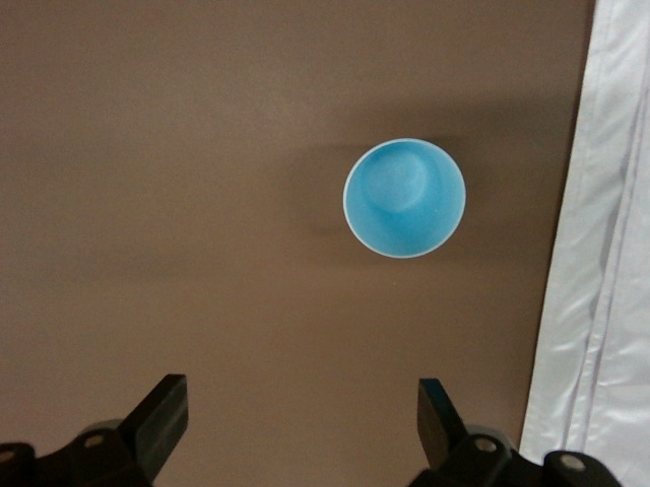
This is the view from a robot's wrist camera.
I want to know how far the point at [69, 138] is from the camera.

33.9 centimetres

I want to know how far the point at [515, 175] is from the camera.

31.5 centimetres

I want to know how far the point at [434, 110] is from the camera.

30.6 centimetres

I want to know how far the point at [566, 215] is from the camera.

31.9 centimetres

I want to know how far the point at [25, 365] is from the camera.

42.0 centimetres

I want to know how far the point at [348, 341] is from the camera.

37.6 centimetres

